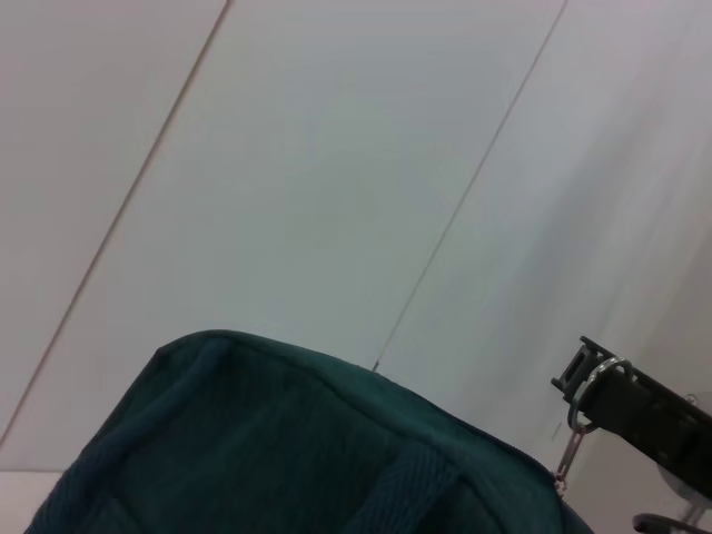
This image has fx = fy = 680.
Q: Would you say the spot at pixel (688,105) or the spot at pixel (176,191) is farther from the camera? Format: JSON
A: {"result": "spot at pixel (688,105)"}
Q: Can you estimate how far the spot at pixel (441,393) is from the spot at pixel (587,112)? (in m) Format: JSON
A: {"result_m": 0.404}
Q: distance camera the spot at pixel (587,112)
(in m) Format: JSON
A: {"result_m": 0.868}
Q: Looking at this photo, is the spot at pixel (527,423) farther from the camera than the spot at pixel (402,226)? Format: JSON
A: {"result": true}
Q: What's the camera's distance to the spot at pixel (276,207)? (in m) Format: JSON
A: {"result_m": 0.529}
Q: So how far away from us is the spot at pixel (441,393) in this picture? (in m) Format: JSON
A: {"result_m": 0.873}
